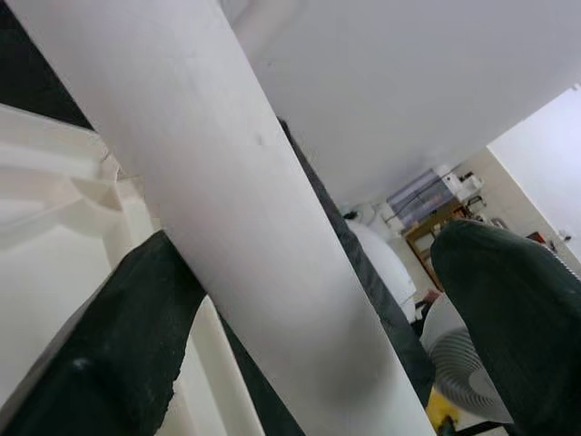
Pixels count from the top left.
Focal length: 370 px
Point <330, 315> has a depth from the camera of 8 cm.
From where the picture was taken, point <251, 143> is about 7 cm away.
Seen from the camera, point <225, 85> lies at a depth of 7 cm.
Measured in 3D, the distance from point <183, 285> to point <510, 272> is 6 cm.
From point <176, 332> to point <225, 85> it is 5 cm.
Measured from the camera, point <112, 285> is 7 cm away.
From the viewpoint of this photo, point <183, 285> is 7 cm away.
